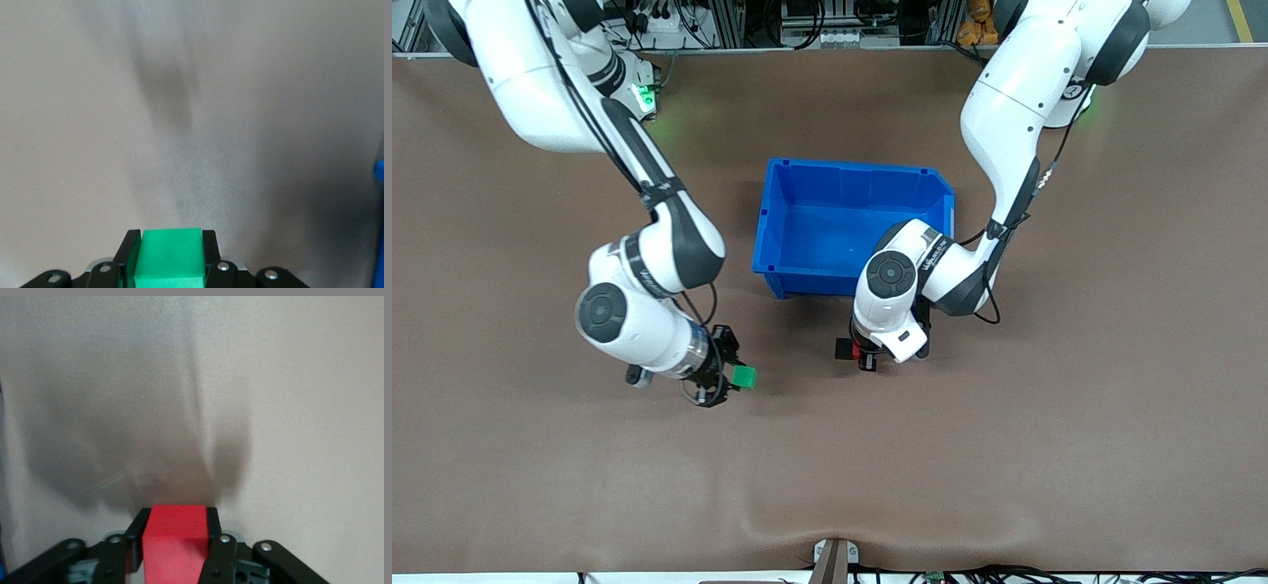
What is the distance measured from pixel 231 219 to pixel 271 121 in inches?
4.40

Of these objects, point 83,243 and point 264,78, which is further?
point 83,243

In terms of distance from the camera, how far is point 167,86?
23.6 centimetres

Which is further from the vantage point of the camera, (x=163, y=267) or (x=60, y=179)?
(x=60, y=179)

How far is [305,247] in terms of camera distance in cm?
30.1

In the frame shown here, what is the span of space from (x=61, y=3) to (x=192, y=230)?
0.197 meters

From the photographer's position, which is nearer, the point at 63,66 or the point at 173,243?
the point at 173,243

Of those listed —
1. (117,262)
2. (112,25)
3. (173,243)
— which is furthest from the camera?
(112,25)

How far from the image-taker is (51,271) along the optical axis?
11.0 centimetres

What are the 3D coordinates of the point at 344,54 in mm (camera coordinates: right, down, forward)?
(129, -76, 230)

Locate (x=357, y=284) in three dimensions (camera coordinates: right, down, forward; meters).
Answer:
(0.197, 0.168, 0.324)

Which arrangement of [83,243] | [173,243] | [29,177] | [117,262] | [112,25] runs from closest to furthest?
1. [117,262]
2. [173,243]
3. [112,25]
4. [29,177]
5. [83,243]

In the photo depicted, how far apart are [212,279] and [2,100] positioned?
23.5cm

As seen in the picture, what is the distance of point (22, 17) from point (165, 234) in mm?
202

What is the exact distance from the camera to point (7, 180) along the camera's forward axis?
0.263m

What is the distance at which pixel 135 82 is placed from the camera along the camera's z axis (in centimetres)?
23.4

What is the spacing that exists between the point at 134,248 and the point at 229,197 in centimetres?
15.2

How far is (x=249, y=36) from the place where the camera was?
0.223 metres

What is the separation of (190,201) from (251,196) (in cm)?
6.1

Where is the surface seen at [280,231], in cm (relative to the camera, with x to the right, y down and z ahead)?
(9.5, 9.4, 29.3)

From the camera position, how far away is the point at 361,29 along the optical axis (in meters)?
0.223

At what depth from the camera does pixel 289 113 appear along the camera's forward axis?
24.7 centimetres

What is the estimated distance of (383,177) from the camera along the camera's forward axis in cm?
25.4
